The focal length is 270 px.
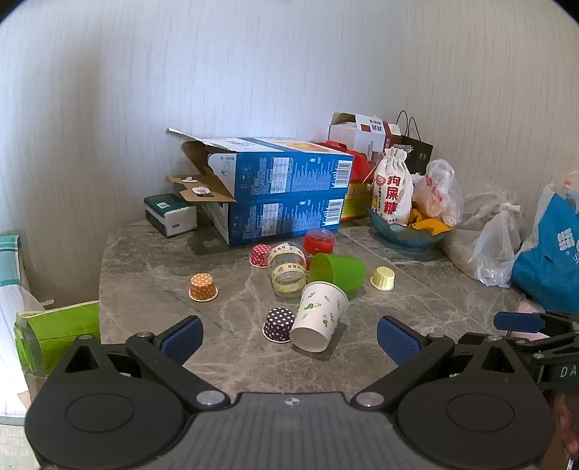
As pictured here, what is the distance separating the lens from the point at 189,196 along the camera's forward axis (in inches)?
20.24

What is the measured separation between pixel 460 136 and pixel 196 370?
1138mm

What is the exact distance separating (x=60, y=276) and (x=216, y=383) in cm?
67.0

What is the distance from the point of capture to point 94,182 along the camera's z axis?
1.833 ft

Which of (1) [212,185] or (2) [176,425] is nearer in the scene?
(2) [176,425]

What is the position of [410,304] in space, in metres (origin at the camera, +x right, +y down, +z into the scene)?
(0.234, 0.092, 0.480)

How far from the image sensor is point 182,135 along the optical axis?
643mm

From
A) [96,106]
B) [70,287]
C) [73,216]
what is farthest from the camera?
[70,287]

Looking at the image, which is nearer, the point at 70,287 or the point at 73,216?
the point at 73,216

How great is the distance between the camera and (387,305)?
47.2 centimetres

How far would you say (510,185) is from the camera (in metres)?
0.709

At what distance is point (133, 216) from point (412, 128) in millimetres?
1131

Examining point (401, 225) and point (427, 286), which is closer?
point (427, 286)

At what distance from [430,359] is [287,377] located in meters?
0.281

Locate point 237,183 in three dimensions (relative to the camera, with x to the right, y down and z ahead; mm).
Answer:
(-104, -146, 517)

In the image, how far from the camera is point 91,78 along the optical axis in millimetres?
419

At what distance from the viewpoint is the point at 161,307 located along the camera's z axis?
0.404m

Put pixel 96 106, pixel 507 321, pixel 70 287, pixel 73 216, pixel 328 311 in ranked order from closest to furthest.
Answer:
pixel 507 321, pixel 328 311, pixel 96 106, pixel 73 216, pixel 70 287

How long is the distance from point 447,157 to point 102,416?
1.198m

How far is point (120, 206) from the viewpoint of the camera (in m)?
0.633

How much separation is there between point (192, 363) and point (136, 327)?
11.7cm

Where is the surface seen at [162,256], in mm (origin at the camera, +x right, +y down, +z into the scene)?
(-272, 0, 535)

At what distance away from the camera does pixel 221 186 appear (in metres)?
0.594
